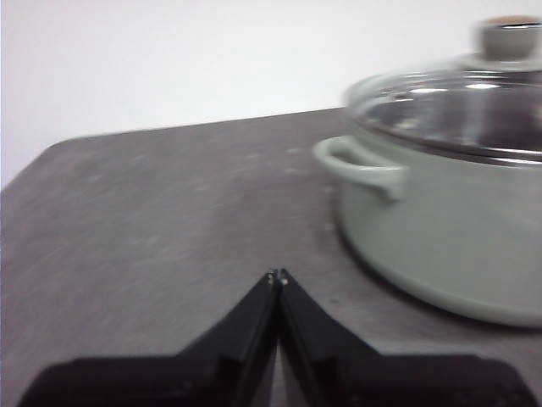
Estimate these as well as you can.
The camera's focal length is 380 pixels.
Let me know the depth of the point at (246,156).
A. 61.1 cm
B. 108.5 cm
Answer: A. 61.1 cm
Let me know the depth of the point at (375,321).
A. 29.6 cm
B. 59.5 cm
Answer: A. 29.6 cm
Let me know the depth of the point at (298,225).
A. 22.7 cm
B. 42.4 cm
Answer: B. 42.4 cm
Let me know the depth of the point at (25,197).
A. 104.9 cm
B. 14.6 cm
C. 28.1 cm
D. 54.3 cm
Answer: D. 54.3 cm
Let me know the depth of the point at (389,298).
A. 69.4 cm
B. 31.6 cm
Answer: B. 31.6 cm
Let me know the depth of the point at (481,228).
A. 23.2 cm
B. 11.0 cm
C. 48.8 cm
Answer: A. 23.2 cm
